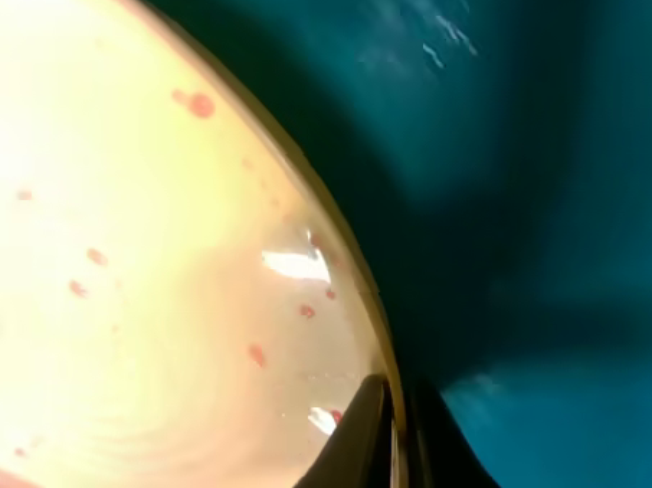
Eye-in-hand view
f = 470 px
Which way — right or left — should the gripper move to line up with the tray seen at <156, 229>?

Left

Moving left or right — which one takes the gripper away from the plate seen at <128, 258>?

Right

